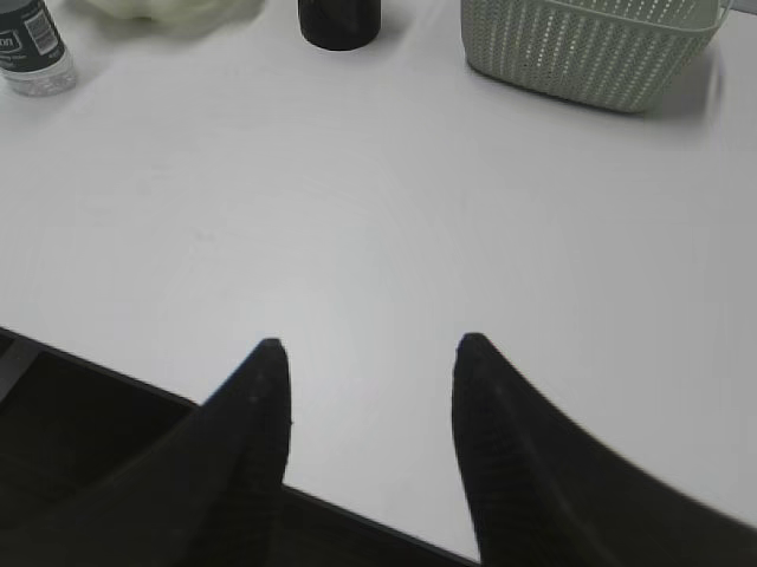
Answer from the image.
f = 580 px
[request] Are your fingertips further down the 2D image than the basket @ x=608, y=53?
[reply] Yes.
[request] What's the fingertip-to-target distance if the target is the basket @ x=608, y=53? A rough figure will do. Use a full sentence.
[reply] The basket @ x=608, y=53 is located 40 centimetres from the end effector's fingertips.
